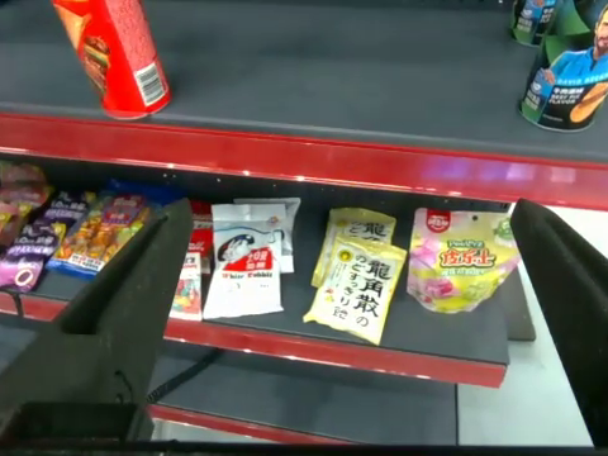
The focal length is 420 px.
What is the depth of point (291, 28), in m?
0.520
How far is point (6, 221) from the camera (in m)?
0.841
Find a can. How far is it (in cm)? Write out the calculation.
Location: (104, 23)
Endpoints: (84, 65), (150, 35)
Size in the image = √((150 - 84)² + (65 - 35)²) = 72 px
Physical size ≈ 5.9 cm
Distance from the camera = focal length · physical size / size in the image = 420 · 5.9 / 72 = 34.4 cm
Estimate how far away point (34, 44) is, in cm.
51.2
